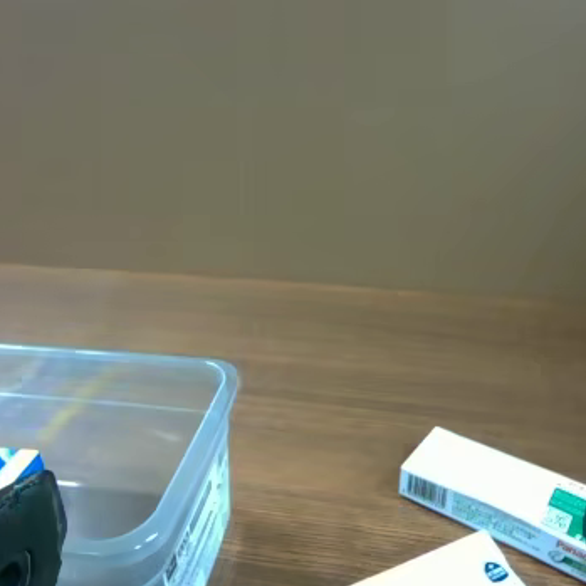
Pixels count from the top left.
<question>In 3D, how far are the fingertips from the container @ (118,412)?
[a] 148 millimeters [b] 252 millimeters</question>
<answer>[b]</answer>
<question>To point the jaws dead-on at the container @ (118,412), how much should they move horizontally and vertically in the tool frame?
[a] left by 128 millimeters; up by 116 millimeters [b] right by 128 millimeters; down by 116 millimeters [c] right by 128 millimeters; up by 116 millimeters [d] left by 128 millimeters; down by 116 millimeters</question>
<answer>[d]</answer>
